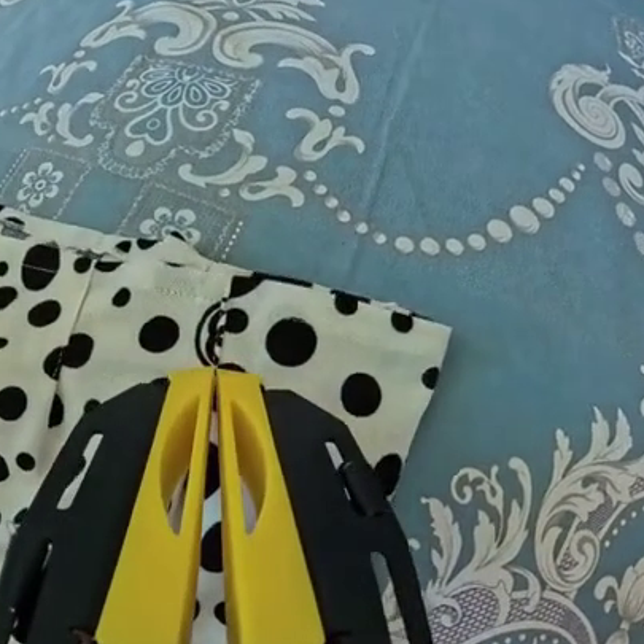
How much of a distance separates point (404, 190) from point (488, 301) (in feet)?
0.29

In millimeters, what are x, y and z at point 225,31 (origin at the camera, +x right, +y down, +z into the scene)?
(-71, -261, 351)

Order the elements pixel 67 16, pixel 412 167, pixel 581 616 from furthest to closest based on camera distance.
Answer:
pixel 67 16
pixel 412 167
pixel 581 616

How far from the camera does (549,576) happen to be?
0.693ft

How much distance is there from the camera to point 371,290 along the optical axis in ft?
0.88

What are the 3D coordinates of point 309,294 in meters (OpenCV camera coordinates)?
(-0.007, -0.014, 0.237)

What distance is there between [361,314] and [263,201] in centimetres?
10.6

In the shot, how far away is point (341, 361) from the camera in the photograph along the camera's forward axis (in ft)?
0.75

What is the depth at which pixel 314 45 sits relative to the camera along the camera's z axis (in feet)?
1.13

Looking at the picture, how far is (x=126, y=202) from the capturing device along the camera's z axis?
11.14 inches

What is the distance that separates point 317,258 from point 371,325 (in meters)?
0.06

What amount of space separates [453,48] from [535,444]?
32.2 cm

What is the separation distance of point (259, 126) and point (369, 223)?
0.364ft

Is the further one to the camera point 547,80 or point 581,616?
point 547,80

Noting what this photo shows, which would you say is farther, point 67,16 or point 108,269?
point 67,16

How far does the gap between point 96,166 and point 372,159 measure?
0.654ft

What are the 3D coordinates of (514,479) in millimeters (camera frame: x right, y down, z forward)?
(110, 81, 229)

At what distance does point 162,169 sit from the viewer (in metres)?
0.29

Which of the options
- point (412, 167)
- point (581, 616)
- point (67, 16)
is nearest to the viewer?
point (581, 616)

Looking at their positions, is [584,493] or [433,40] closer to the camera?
[584,493]

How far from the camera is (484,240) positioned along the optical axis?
28.3 cm

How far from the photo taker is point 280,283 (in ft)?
0.78

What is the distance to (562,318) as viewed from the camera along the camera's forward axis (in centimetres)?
26.5
